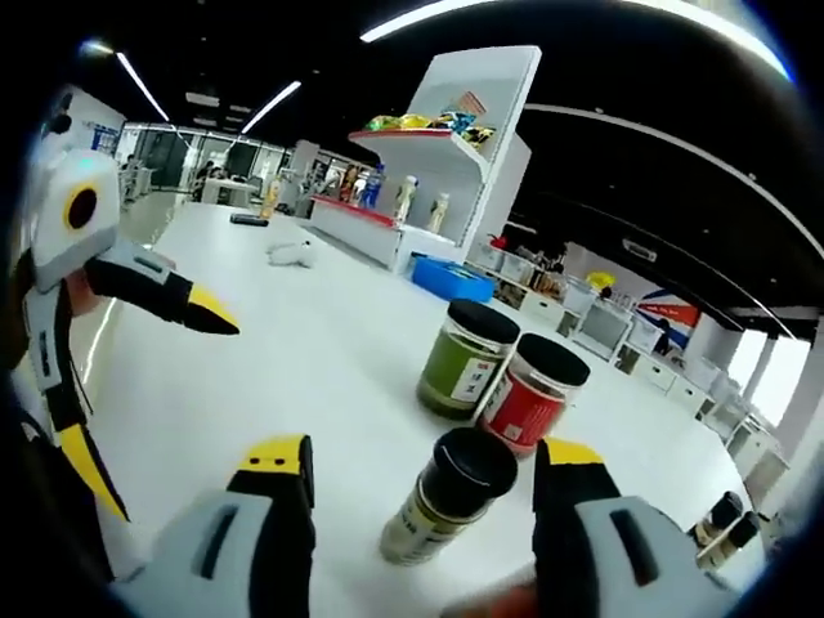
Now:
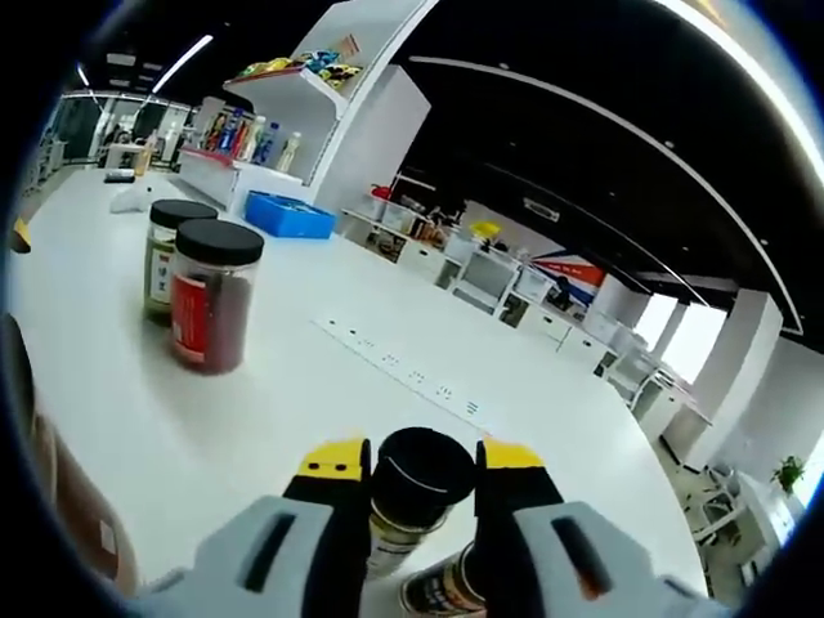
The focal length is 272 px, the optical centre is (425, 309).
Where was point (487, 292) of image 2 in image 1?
[602, 344]
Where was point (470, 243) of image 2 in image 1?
[588, 296]
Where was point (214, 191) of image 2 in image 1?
[368, 247]
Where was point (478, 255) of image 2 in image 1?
[595, 307]
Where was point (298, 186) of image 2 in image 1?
[450, 247]
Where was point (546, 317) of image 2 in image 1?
[655, 367]
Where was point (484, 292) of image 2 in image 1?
[600, 344]
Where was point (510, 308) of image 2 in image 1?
[622, 358]
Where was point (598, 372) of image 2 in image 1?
[698, 417]
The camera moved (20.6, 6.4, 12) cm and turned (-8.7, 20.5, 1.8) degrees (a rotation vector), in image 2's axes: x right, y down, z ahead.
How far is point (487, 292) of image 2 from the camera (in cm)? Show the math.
In image 1: (602, 344)
Lens distortion: too large to triangulate
Depth ≈ 219.8 cm
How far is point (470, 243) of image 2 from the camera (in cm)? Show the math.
In image 1: (588, 296)
Lens distortion: too large to triangulate
Depth ≈ 214.4 cm
